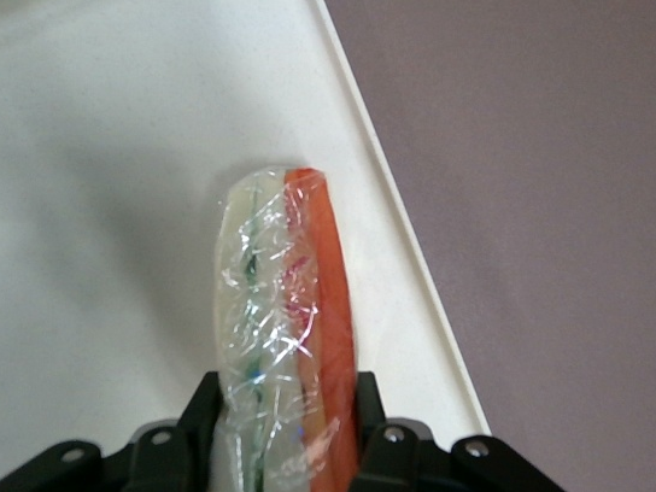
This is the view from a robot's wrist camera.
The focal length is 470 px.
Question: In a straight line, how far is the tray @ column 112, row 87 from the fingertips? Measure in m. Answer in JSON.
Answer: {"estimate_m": 0.150}

